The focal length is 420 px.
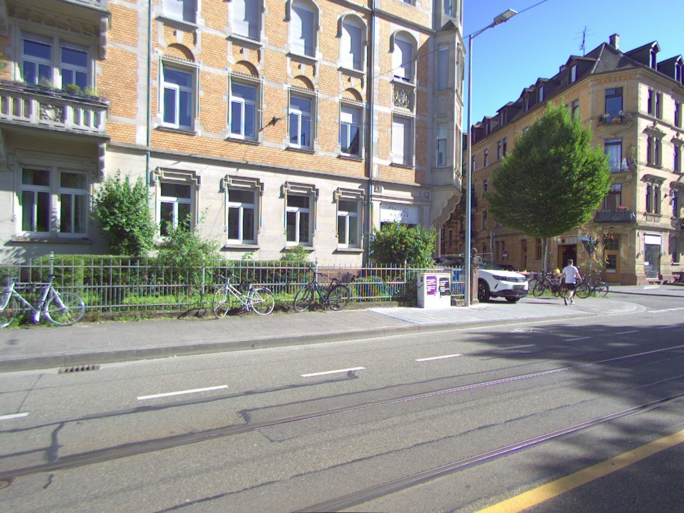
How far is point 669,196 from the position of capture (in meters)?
35.7

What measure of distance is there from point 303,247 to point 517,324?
9529 millimetres

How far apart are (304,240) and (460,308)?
26.7 feet

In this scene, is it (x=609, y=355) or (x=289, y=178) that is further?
(x=289, y=178)

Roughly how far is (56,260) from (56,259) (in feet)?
0.11

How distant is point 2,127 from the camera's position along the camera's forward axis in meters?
12.7

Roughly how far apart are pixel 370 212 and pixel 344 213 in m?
1.25

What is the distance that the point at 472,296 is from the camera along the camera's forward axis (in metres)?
14.5

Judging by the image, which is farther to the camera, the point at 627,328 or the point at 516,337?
the point at 627,328

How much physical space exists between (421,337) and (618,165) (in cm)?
3134

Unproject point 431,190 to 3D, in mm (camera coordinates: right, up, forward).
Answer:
(4523, 3241, 21366)

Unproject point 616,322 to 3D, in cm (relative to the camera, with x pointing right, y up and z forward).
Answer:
(694, -162, 1066)

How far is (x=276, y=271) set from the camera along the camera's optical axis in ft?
45.3

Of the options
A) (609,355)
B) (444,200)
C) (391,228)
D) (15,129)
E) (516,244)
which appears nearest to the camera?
(609,355)

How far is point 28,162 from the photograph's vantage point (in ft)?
43.4

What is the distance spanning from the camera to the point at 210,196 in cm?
1600

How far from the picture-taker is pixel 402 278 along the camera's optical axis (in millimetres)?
13176

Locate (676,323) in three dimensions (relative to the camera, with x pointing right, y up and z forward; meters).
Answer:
(8.27, -1.60, 10.42)

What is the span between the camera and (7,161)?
1273cm

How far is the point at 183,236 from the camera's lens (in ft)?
32.3

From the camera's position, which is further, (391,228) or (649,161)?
(649,161)

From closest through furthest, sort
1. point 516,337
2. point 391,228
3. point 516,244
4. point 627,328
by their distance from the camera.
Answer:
1. point 516,337
2. point 627,328
3. point 391,228
4. point 516,244

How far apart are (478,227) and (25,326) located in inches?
1904
